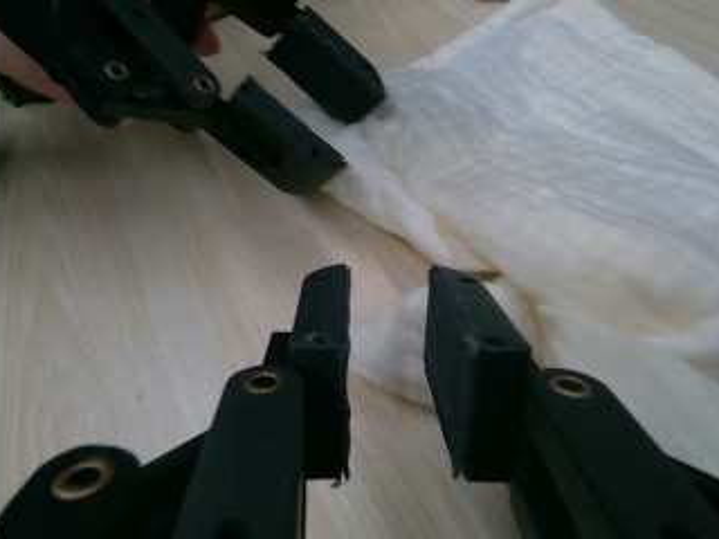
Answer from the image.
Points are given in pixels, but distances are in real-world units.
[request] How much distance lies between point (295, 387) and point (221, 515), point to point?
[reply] About 2.2 centimetres
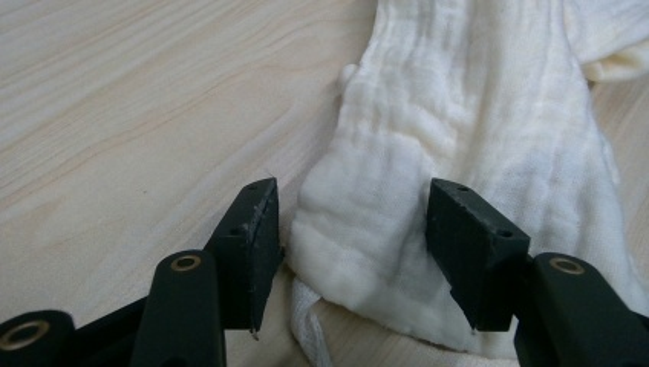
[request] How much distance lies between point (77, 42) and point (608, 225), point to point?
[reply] About 20.2 centimetres
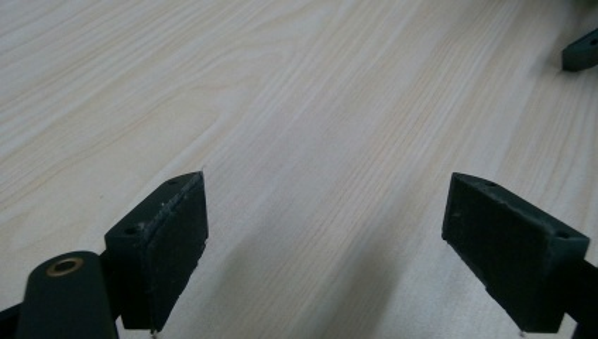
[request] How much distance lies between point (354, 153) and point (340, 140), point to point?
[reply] About 0.9 centimetres
